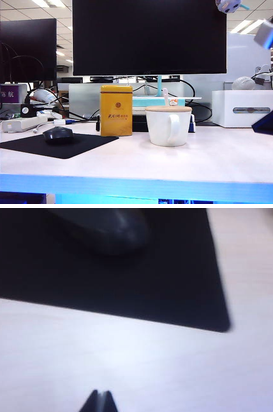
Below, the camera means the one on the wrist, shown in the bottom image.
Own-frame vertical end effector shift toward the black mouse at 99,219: up
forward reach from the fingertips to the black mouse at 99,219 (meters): 0.16
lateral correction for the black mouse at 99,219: left
